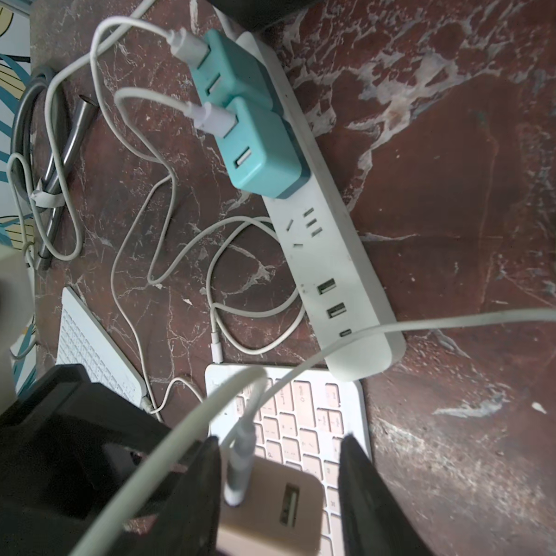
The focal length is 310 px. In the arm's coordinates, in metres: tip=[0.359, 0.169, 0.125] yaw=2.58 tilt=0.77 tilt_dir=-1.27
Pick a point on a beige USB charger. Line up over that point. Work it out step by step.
Beige USB charger: pixel (273, 515)
Going straight down, the gripper lands at: (378, 375)
Offset right in the picture ≈ -0.007 m
Offset up in the picture ≈ -0.026 m
Picture right, in the arm's axes = (cos(yaw), sin(yaw)) = (cos(2.58), sin(2.58)) = (-0.846, 0.533)
Picture up, in the arm's axes = (-sin(yaw), cos(yaw)) = (-0.533, -0.846)
Move = offset right × picture right + offset up × picture up = -0.007 × (-0.846, 0.533) + (-0.026) × (-0.533, -0.846) = (0.020, 0.018) m
Target = tip + move = (0.359, 0.169) + (0.020, 0.018) = (0.379, 0.187) m
Distance to move = √(0.020² + 0.018²) = 0.027 m
Already lined up (within 0.02 m)? 0.027 ≥ 0.02, so no
